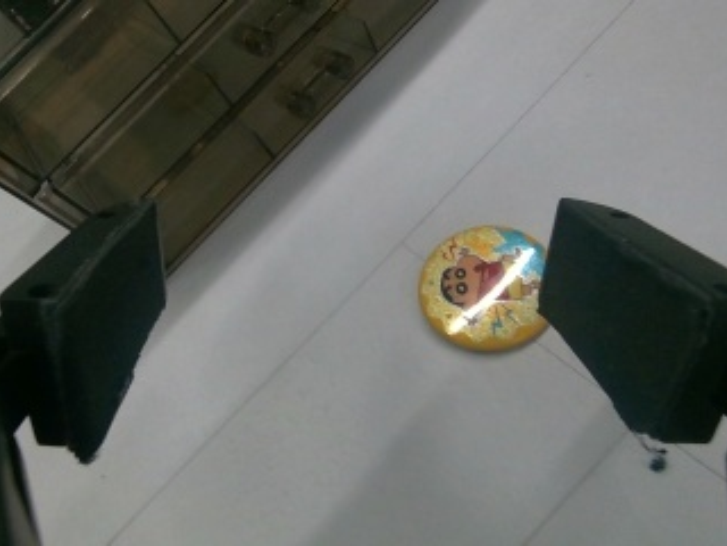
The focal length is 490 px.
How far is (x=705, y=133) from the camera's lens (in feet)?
0.536

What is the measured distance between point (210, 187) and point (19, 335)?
6.17 inches

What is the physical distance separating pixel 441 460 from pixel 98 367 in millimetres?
104

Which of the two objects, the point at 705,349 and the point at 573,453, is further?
the point at 573,453

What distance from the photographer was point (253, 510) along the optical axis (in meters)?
0.157

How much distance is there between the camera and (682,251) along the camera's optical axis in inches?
3.21

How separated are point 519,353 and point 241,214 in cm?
13.5

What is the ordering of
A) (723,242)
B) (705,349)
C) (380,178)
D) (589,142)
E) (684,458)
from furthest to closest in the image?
(380,178) > (589,142) > (723,242) > (684,458) > (705,349)

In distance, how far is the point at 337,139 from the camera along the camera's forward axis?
223 mm

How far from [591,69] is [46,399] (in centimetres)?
20.3

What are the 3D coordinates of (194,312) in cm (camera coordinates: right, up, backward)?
(-7.3, -1.7, -20.7)

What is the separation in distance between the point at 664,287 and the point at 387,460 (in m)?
0.100

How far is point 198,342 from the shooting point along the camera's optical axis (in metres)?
0.198

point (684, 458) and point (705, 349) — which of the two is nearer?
point (705, 349)

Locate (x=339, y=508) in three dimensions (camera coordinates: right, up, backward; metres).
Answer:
(-0.008, -0.071, -0.149)

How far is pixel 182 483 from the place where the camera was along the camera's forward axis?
171 millimetres

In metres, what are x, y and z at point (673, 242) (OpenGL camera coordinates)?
(0.051, 0.005, -0.085)

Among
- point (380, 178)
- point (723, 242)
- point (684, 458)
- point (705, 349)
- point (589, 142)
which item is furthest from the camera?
point (380, 178)

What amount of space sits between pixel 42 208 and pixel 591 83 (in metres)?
0.206

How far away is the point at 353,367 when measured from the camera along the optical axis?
0.554 feet

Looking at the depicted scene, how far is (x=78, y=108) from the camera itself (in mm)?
164

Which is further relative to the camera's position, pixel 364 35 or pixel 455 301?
pixel 364 35

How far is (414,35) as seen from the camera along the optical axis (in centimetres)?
23.5
